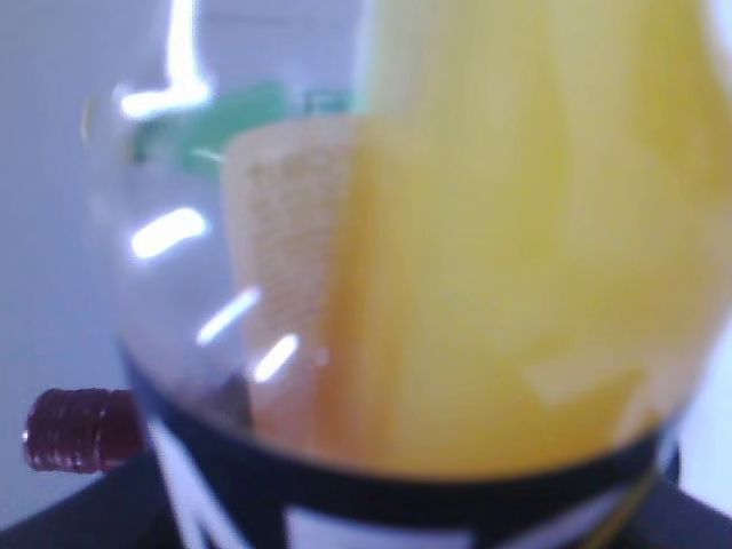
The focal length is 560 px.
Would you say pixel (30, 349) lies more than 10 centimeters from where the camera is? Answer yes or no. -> Yes
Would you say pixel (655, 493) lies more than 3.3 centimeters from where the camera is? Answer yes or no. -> Yes
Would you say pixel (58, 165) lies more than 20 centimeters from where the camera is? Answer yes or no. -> Yes
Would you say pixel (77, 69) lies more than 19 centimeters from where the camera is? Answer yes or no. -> Yes
